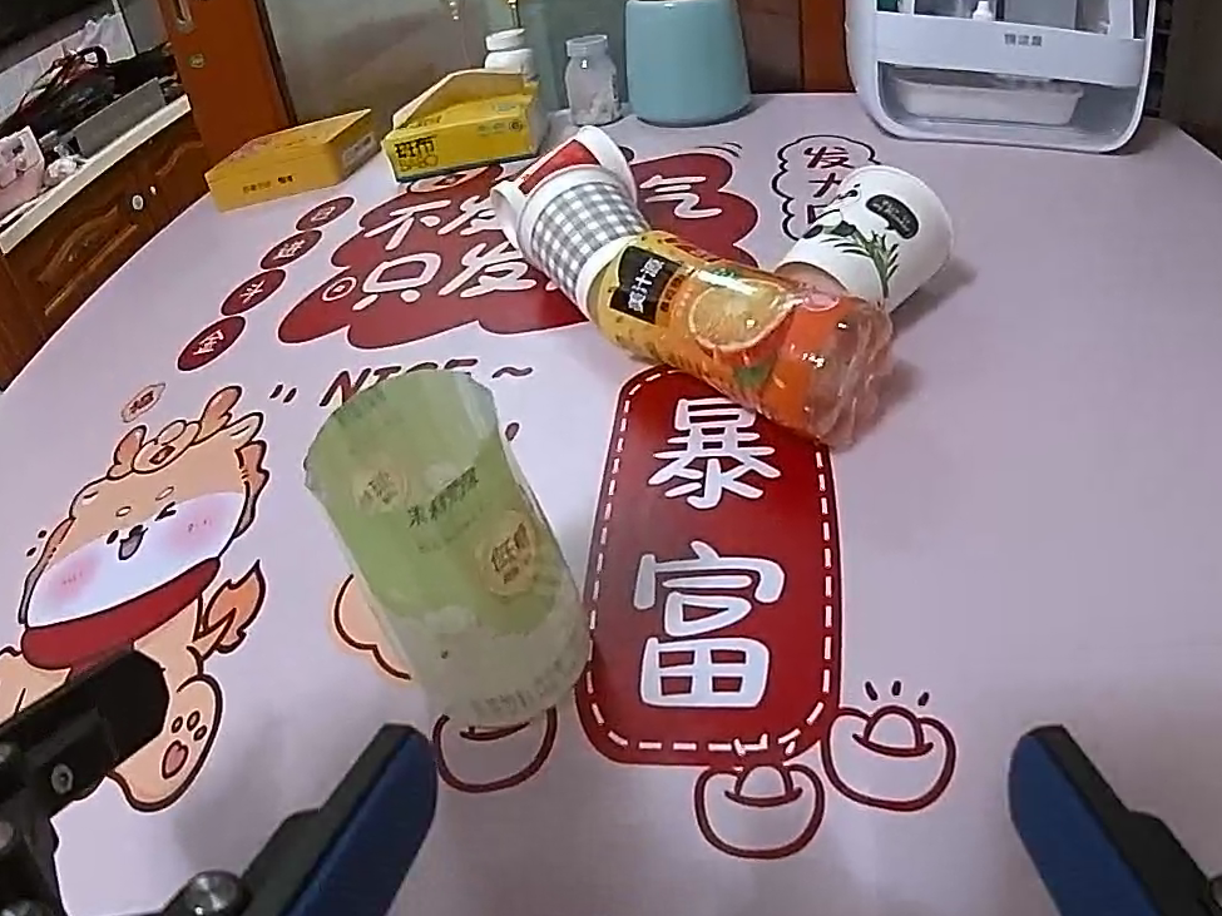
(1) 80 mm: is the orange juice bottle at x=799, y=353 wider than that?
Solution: No
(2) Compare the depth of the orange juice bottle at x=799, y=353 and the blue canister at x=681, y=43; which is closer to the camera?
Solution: orange juice bottle
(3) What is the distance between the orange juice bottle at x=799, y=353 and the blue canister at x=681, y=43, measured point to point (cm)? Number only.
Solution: 45.7
